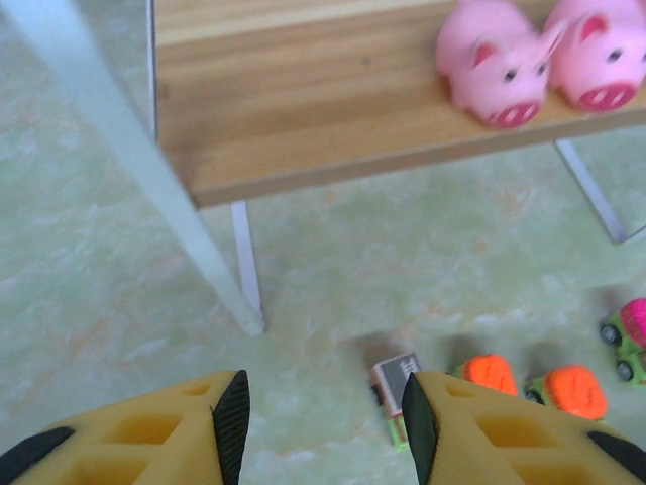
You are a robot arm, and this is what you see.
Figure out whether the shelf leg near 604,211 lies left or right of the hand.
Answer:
right
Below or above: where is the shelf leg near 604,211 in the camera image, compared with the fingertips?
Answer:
above
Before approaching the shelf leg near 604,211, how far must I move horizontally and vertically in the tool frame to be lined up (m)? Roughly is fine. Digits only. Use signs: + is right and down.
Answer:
[+0.22, +0.06]
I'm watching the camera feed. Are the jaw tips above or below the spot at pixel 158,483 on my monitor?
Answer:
above
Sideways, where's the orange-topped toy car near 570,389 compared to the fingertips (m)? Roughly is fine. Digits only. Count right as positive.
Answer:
+0.14
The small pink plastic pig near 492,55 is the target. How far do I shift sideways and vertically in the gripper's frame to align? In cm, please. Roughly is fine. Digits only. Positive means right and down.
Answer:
[+5, -6]
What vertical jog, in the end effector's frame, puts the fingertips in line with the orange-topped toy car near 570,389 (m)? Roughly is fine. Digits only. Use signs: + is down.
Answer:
+0.11
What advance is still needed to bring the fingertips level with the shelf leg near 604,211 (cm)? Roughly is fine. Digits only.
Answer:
22
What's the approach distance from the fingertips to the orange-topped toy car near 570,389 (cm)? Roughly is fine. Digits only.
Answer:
9
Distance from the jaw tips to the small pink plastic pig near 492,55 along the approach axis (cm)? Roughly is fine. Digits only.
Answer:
7
